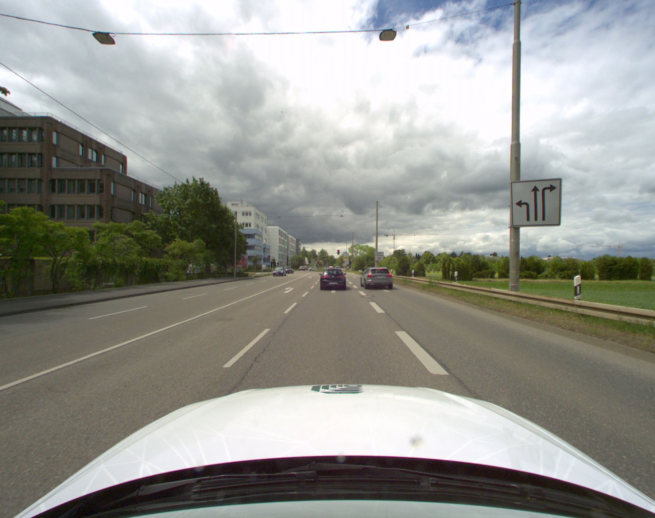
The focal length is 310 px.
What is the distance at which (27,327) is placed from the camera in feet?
27.9

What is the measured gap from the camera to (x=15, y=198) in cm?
3773

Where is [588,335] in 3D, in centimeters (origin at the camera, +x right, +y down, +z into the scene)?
(500, 144, 586)

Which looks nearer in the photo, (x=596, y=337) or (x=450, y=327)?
(x=596, y=337)

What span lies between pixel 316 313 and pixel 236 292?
998cm

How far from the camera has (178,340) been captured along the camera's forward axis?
21.8 feet

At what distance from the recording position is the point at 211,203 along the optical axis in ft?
130

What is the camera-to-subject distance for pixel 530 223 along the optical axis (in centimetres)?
1002

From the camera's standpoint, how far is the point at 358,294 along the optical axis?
16.5 m

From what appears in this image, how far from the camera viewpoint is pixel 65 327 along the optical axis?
27.8 feet

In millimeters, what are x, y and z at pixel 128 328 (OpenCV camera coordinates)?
(-5087, 1765, 8059)

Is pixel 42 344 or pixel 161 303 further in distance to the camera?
pixel 161 303

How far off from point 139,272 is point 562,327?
26815mm

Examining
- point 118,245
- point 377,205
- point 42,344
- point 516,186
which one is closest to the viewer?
point 42,344

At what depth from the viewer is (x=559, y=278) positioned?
61.5 m

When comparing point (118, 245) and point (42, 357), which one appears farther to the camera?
point (118, 245)

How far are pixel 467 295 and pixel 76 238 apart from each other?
21.1 metres

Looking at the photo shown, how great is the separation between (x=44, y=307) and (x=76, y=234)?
7.77 metres

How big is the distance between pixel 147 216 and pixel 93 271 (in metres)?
16.1

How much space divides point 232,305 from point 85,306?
6459 mm

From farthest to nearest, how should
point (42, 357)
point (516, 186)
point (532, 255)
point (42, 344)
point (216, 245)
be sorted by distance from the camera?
point (532, 255) → point (216, 245) → point (516, 186) → point (42, 344) → point (42, 357)

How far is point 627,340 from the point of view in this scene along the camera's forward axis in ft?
16.9

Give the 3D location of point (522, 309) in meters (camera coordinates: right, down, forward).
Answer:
(5.36, 1.38, 8.46)
